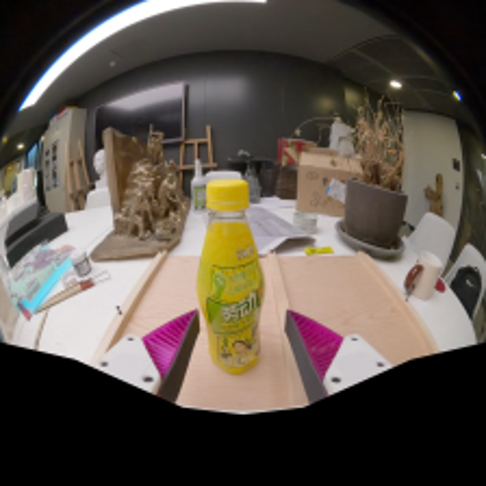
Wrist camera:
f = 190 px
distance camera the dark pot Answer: 0.434 m.
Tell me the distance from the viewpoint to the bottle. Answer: 0.142 m.
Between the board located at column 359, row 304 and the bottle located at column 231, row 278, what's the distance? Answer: 0.303 m.
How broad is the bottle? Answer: 0.051 m.
